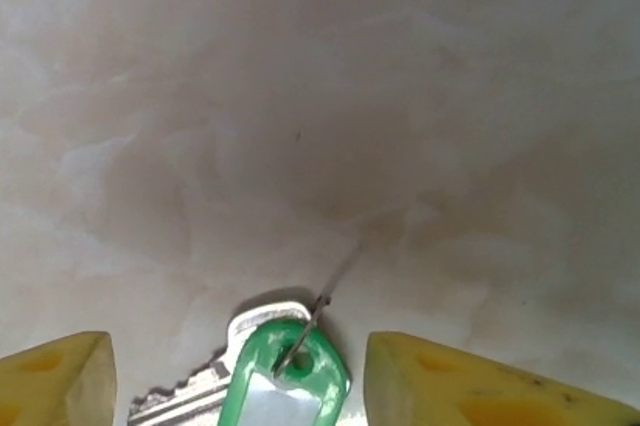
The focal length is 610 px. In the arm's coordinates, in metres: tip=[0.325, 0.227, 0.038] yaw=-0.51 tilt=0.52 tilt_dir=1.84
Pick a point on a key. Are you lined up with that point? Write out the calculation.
Key: at (275, 420)
Going straight down, the gripper lands at: (293, 300)
Error right in the image ≈ -0.004 m
Error up in the image ≈ -0.026 m
Image right, in the arm's axes = (cos(yaw), sin(yaw)) = (cos(-0.51), sin(-0.51)) = (0.873, -0.488)
Image up, in the arm's axes = (-sin(yaw), cos(yaw)) = (0.488, 0.873)
Move = error right * image right + error up * image up = -0.004 * (0.873, -0.488) + (-0.026) * (0.488, 0.873) = (-0.016, -0.021) m
Target = tip + move = (0.325, 0.227) + (-0.016, -0.021) = (0.309, 0.206) m
Length of the move = sqrt((-0.016)^2 + (-0.021)^2) = 0.026 m
Lined up (within 0.02 m)? 0.026 >= 0.02, so no
